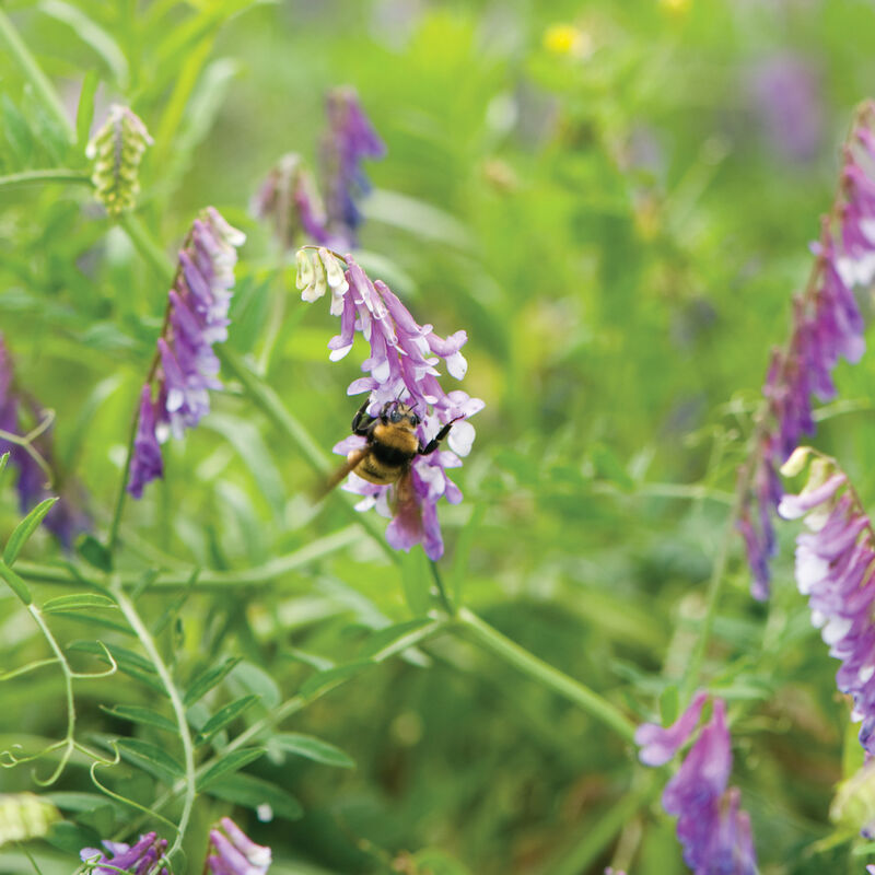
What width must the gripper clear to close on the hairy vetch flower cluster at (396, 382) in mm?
29 mm.
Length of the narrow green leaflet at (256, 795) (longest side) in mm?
19 mm.
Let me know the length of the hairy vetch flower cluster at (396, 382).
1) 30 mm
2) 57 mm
2)
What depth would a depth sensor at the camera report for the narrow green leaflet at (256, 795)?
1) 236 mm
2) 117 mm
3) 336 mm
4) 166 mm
3)
